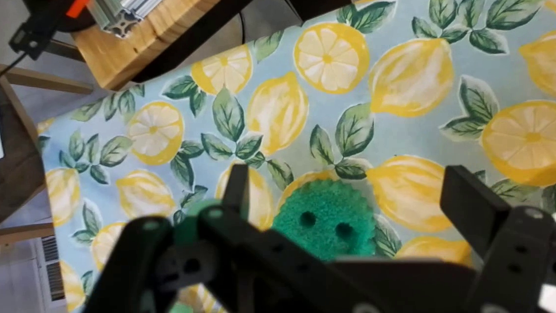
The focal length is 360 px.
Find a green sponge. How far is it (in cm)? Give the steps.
Pixel: (323, 218)
Opposite edges: (292, 193), (374, 249)
Size in pixels = sqrt((374 - 292)^2 + (249 - 193)^2) = 99 px
Physical size: about 9.4 cm
Depth = focal length * physical size / size in pixels = 360 * 9.4 / 99 = 34.2 cm
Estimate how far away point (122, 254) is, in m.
0.095
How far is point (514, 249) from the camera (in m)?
0.091
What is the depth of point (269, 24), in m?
1.193
